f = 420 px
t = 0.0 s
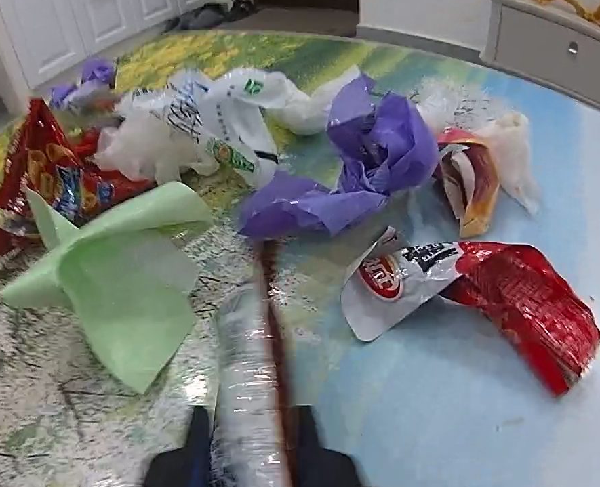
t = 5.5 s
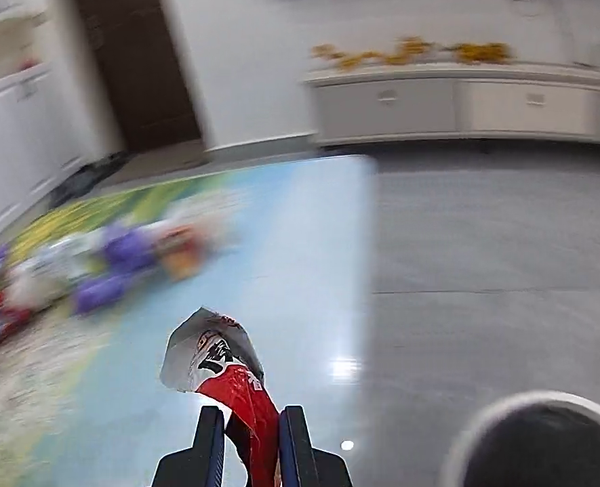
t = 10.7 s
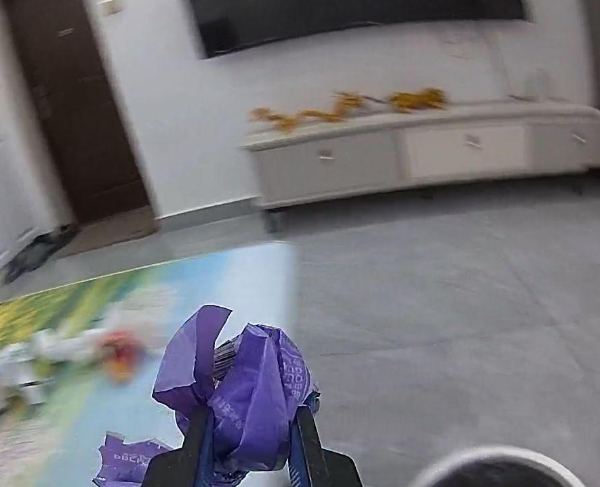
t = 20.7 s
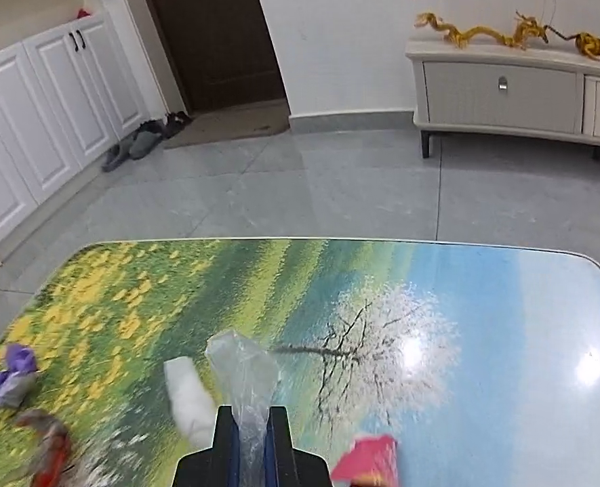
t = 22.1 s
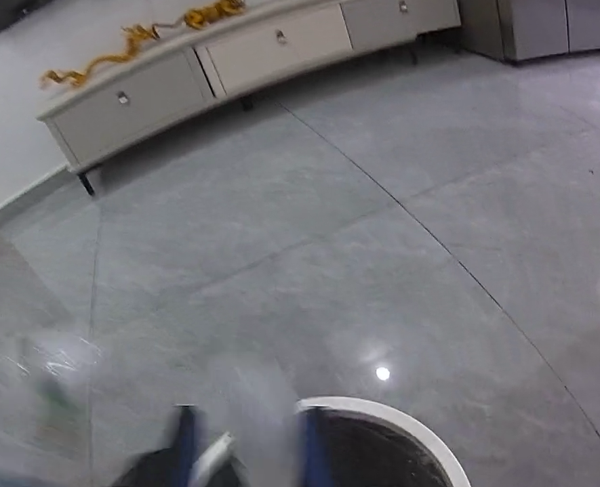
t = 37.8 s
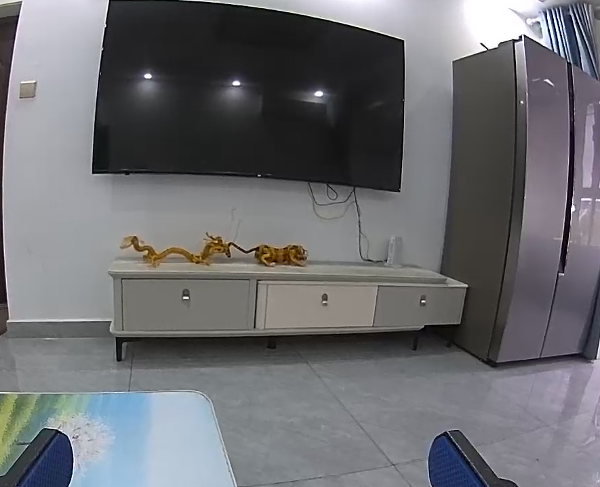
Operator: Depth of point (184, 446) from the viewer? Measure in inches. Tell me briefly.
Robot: That's 17.0 in.
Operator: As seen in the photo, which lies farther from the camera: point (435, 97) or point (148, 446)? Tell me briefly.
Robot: Point (435, 97) is further away.
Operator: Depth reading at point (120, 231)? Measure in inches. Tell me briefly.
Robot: Estimated at 73.6 in.
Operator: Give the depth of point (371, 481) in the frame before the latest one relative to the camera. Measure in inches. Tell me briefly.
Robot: Roughly 3.1 in.
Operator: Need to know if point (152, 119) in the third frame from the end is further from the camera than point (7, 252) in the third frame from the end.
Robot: yes
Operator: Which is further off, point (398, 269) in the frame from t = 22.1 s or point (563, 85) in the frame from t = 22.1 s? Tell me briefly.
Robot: It would be point (563, 85) in the frame from t = 22.1 s.
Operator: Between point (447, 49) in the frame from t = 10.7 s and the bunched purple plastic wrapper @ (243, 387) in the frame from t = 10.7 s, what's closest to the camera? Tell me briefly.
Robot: Looks like the bunched purple plastic wrapper @ (243, 387) in the frame from t = 10.7 s.
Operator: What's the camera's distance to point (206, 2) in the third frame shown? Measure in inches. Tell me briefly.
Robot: 64.0 in, roughly.
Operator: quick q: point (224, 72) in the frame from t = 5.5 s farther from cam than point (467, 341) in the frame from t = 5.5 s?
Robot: yes
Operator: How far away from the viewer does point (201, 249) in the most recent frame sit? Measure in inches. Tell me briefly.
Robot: 78.8 in or so.
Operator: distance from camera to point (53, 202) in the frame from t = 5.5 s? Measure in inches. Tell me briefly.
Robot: 91.8 in from the camera.
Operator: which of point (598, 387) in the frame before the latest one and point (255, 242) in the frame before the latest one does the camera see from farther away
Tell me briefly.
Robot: Farther: point (255, 242) in the frame before the latest one
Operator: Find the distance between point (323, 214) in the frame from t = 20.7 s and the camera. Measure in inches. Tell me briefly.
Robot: Its depth is about 51.9 in.
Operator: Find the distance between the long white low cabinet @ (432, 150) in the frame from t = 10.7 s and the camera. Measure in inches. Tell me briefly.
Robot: Maybe 65.8 in.
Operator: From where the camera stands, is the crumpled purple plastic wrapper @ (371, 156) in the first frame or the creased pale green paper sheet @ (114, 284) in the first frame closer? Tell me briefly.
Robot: Pretty sure it's the creased pale green paper sheet.
